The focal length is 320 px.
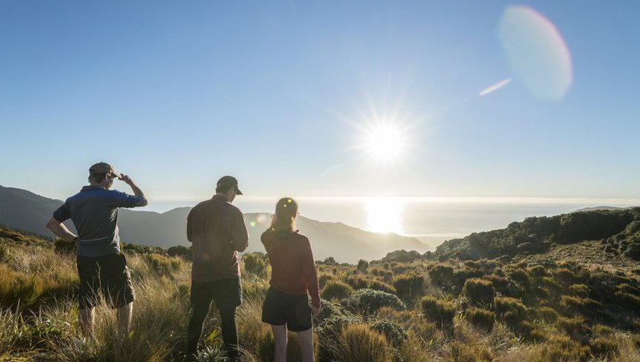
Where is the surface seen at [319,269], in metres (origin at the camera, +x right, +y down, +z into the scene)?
(-0.02, 4.27, 15.33)

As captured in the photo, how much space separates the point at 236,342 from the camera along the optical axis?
3.63m

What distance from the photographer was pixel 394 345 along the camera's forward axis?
4.72 m

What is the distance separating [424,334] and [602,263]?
81.3 feet

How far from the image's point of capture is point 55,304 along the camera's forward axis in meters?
4.80

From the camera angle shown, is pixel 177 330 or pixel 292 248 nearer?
pixel 292 248

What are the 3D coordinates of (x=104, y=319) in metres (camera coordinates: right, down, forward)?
(-2.31, 1.48, 3.43)

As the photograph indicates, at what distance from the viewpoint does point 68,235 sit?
3.71 m

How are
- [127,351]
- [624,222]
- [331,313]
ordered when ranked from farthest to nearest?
[624,222]
[331,313]
[127,351]

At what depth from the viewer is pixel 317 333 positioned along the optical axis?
465 centimetres

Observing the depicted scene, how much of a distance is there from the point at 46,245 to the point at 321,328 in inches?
764

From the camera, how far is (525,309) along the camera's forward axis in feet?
30.5

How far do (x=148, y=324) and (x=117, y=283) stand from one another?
846 millimetres

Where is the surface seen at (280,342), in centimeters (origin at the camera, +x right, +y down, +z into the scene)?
(-41, 169, 334)

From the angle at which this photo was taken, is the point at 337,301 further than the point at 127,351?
Yes

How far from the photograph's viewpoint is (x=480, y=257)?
101 ft

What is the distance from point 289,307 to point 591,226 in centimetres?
4041

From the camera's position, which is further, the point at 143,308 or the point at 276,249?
the point at 143,308

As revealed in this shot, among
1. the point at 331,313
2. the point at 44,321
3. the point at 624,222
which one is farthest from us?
the point at 624,222

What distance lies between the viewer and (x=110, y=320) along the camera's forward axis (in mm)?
3334

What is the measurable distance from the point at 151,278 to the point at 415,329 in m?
5.59

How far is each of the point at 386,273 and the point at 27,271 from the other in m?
13.9

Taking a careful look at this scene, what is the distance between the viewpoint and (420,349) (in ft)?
14.9
